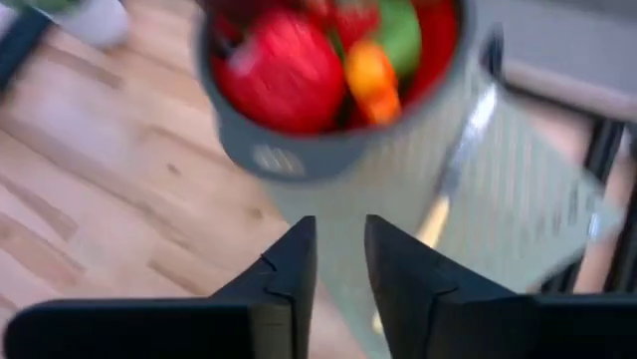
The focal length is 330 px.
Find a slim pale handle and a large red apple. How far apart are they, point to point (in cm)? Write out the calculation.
Slim pale handle: at (432, 228), depth ≈ 25.4 cm
Large red apple: at (280, 76), depth ≈ 19.7 cm
Difference across the image ≈ 15.2 cm
Depth difference = 25.4 - 19.7 = 5.7 cm
Distance = sqrt(difference across the image^2 + depth difference^2) = sqrt(15.2^2 + 5.7^2) = 16.2 cm
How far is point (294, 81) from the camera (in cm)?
19.9
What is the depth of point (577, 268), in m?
0.343
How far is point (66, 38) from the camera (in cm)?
56.5
